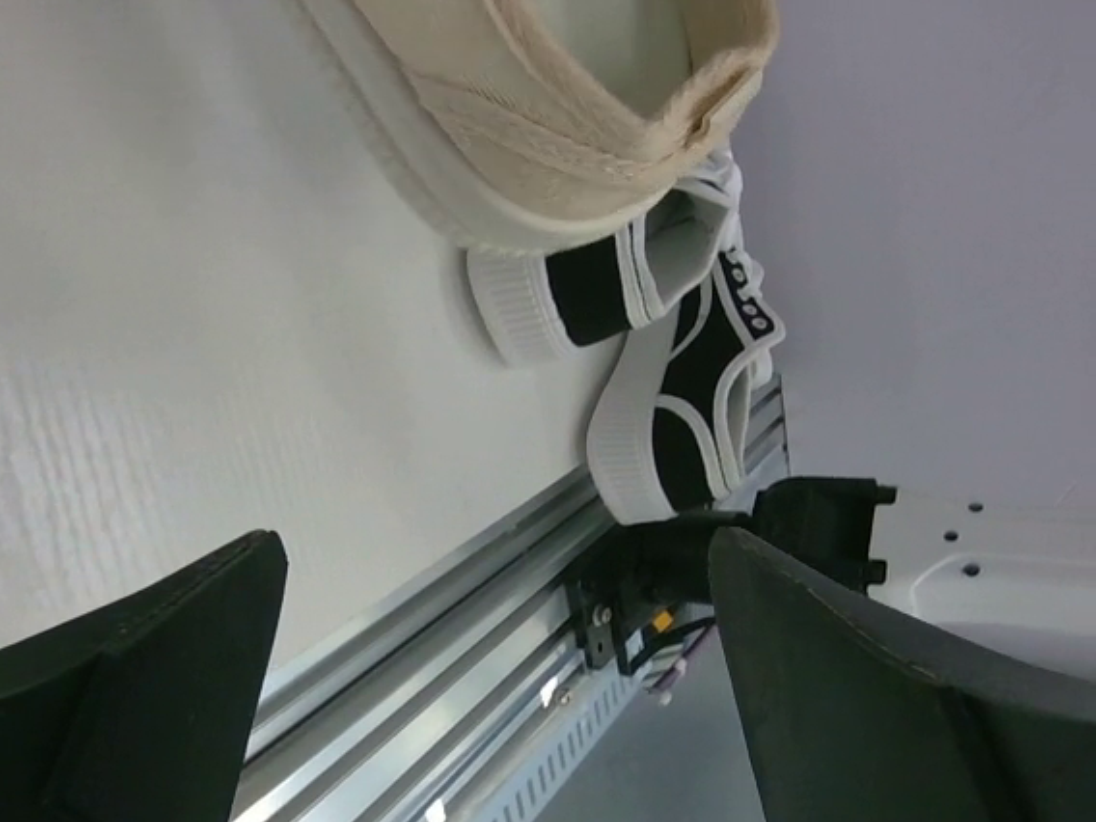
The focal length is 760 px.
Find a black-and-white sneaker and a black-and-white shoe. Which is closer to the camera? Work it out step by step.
Black-and-white sneaker: at (664, 440), depth ≈ 42.0 cm
Black-and-white shoe: at (548, 305), depth ≈ 33.9 cm
Compare the depths: 33.9 < 42.0
Closer to the camera: black-and-white shoe
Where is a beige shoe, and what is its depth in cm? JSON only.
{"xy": [520, 153], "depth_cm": 15.6}
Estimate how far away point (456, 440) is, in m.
0.36
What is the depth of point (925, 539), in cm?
38.6
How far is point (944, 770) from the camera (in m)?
0.07
